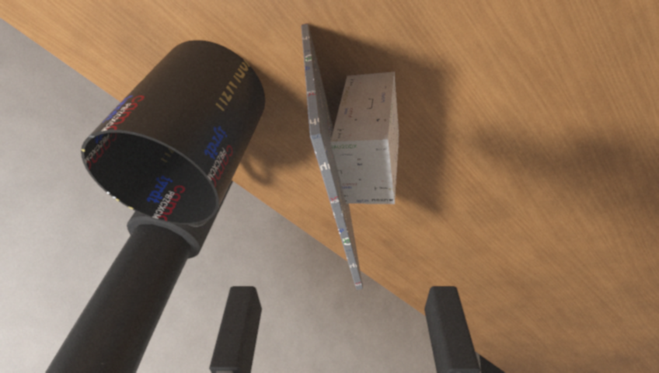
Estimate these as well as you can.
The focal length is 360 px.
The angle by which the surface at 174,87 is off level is 90°.
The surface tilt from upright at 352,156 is 90°.
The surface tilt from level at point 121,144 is 90°.
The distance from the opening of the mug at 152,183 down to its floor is 9 cm.
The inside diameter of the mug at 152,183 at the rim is 8 cm.
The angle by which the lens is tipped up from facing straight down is 49°.
